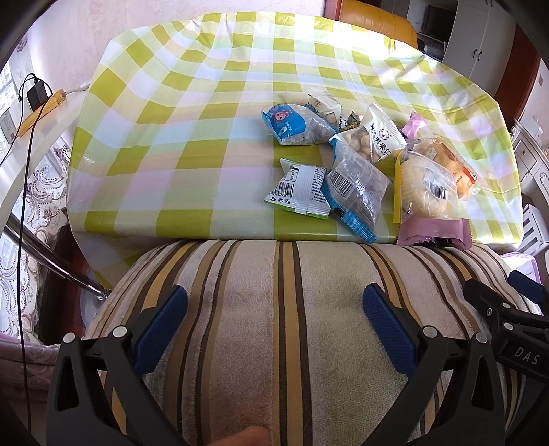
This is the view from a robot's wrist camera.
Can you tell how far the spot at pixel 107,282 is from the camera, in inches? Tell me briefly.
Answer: About 10.2 inches.
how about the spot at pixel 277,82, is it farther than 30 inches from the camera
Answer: No.
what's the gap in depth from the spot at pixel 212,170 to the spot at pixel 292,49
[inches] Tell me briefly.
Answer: 7.5 inches more distance.
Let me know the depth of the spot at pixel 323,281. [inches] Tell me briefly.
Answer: Somewhere near 4.7 inches.
